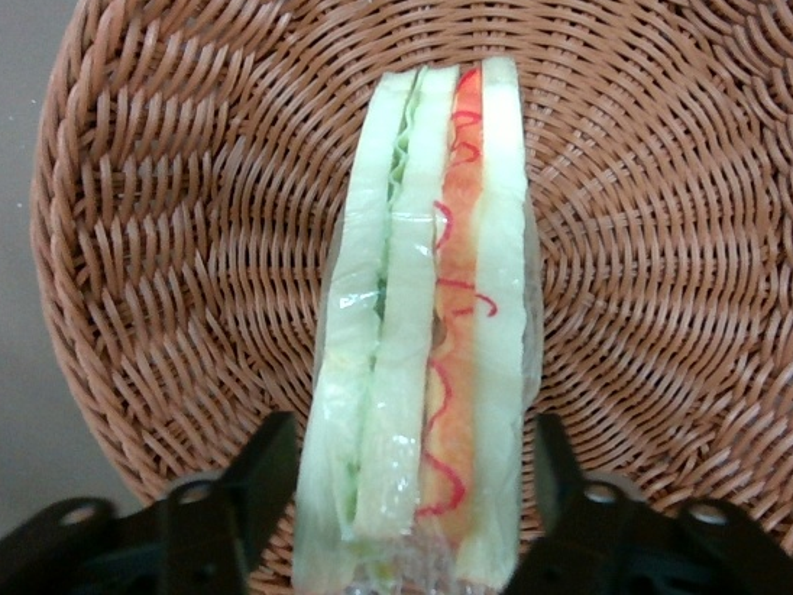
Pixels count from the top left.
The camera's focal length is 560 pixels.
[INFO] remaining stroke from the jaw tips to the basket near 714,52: 2 inches.
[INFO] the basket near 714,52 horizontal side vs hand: Right.
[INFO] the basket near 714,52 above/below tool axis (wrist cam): 5 inches up.
